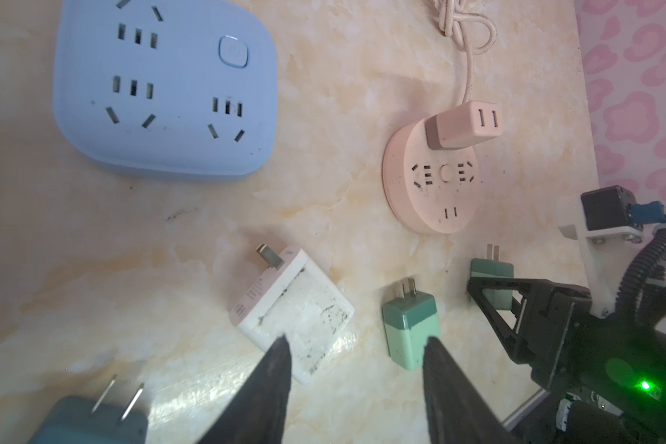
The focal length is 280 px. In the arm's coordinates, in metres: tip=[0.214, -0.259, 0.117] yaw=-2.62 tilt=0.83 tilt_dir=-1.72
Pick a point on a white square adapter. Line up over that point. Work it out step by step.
White square adapter: at (292, 304)
Where the gripper would land: (280, 306)
Gap right in the image ≈ 0.006 m
Gap up in the image ≈ 0.001 m
Image right, in the arm's axes = (cos(yaw), sin(yaw)) = (cos(-2.62), sin(-2.62)) = (-0.867, -0.498)
Image up, in the arm's axes = (-sin(yaw), cos(yaw)) = (0.498, -0.867)
Move = gap right × image right + gap up × image up = 0.006 × (-0.867, -0.498) + 0.001 × (0.498, -0.867) = (-0.005, -0.004) m
New position = tip + move = (0.214, -0.259) + (-0.005, -0.004) = (0.209, -0.263) m
Distance to move = √((-0.005)² + (-0.004)²) = 0.006 m
Lined up already (within 0.02 m)? 0.006 < 0.02, so yes
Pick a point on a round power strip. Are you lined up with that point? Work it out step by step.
Round power strip: at (430, 180)
Where the gripper would land: (280, 306)
Gap right in the image ≈ 0.127 m
Gap up in the image ≈ 0.080 m
Image right, in the arm's axes = (cos(yaw), sin(yaw)) = (cos(-2.62), sin(-2.62)) = (-0.867, -0.498)
Image up, in the arm's axes = (-sin(yaw), cos(yaw)) = (0.498, -0.867)
Move = gap right × image right + gap up × image up = 0.127 × (-0.867, -0.498) + 0.080 × (0.498, -0.867) = (-0.070, -0.133) m
New position = tip + move = (0.214, -0.259) + (-0.070, -0.133) = (0.144, -0.392) m
Distance to move = √((-0.070)² + (-0.133)²) = 0.150 m
Lined up (within 0.02 m)? 0.150 ≥ 0.02, so no
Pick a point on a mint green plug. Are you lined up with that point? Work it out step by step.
Mint green plug: at (408, 313)
Where the gripper would land: (280, 306)
Gap right in the image ≈ 0.102 m
Gap up in the image ≈ -0.018 m
Image right, in the arm's axes = (cos(yaw), sin(yaw)) = (cos(-2.62), sin(-2.62)) = (-0.867, -0.498)
Image up, in the arm's axes = (-sin(yaw), cos(yaw)) = (0.498, -0.867)
Move = gap right × image right + gap up × image up = 0.102 × (-0.867, -0.498) + (-0.018) × (0.498, -0.867) = (-0.097, -0.035) m
New position = tip + move = (0.214, -0.259) + (-0.097, -0.035) = (0.117, -0.294) m
Distance to move = √((-0.097)² + (-0.035)²) = 0.103 m
Lined up (within 0.02 m)? 0.103 ≥ 0.02, so no
